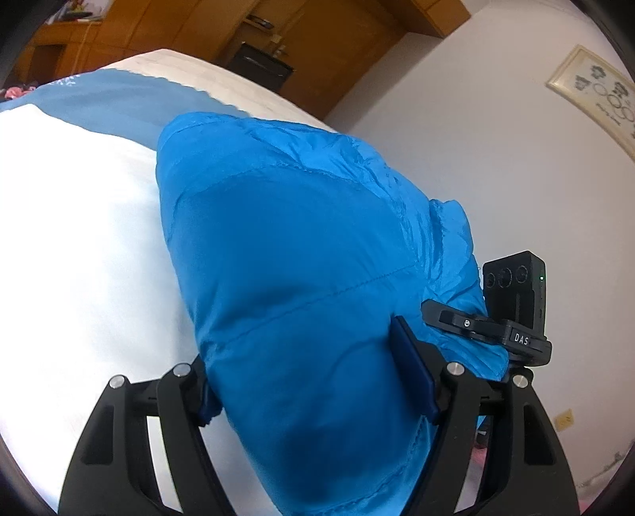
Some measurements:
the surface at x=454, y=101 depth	113.7 centimeters.
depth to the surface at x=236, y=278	8.8 centimeters.
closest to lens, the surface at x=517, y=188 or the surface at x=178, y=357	The surface at x=178, y=357.
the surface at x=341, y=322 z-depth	8.9 centimeters.
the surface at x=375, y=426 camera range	7.0 centimeters.
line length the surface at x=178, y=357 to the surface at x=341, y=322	10.6 centimeters.
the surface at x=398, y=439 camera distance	6.9 centimeters.
